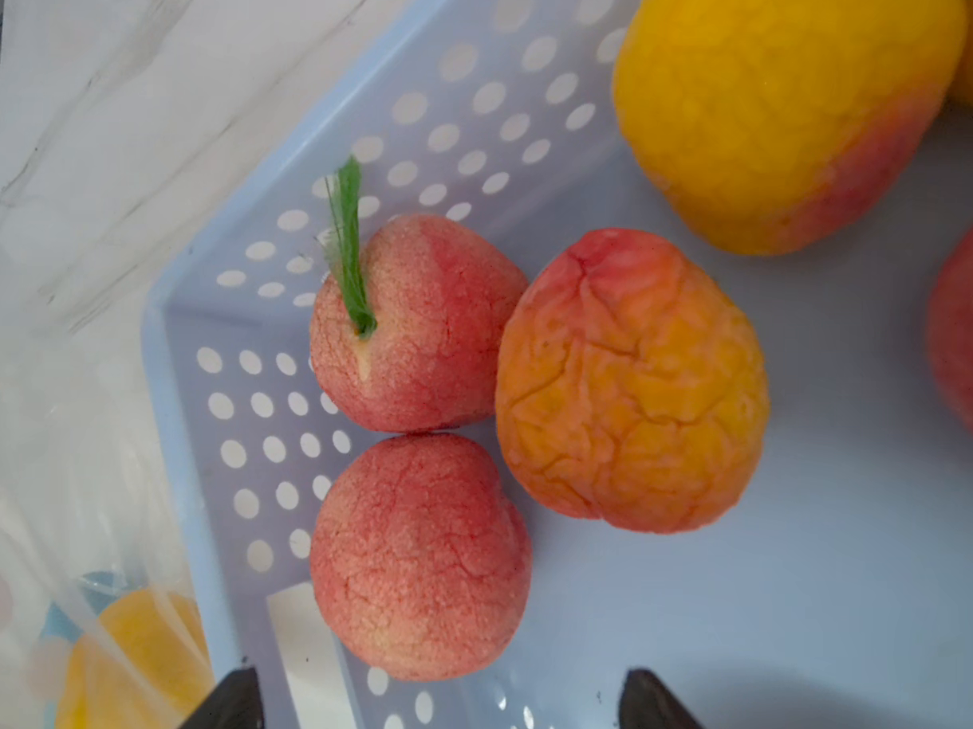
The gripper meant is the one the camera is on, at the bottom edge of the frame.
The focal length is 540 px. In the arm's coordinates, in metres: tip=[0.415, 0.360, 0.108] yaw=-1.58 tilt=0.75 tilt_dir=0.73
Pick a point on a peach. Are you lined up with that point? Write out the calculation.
Peach: at (418, 549)
Spot straight below the gripper: (583, 592)
Offset right in the picture ≈ -0.024 m
Offset up in the picture ≈ 0.019 m
Picture right, in the arm's axes = (cos(yaw), sin(yaw)) = (cos(-1.58), sin(-1.58)) = (-0.009, -1.000)
Picture up, in the arm's axes = (-sin(yaw), cos(yaw)) = (1.000, -0.009)
Move = offset right × picture right + offset up × picture up = -0.024 × (-0.009, -1.000) + 0.019 × (1.000, -0.009) = (0.019, 0.024) m
New position = tip + move = (0.415, 0.360) + (0.019, 0.024) = (0.434, 0.384) m
Length of the move = √(0.019² + 0.024²) = 0.031 m
Lined up (within 0.02 m)? 0.031 ≥ 0.02, so no
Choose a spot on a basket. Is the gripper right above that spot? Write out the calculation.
Basket: at (939, 645)
Spot straight below the gripper: (583, 592)
Offset right in the picture ≈ 0.082 m
Offset up in the picture ≈ 0.001 m
Picture right, in the arm's axes = (cos(yaw), sin(yaw)) = (cos(-1.58), sin(-1.58)) = (-0.009, -1.000)
Picture up, in the arm's axes = (-sin(yaw), cos(yaw)) = (1.000, -0.009)
Move = offset right × picture right + offset up × picture up = 0.082 × (-0.009, -1.000) + 0.001 × (1.000, -0.009) = (0.000, -0.082) m
New position = tip + move = (0.415, 0.360) + (0.000, -0.082) = (0.415, 0.278) m
Length of the move = √(0.000² + (-0.082)²) = 0.082 m
Lined up (within 0.02 m)? 0.082 ≥ 0.02, so no
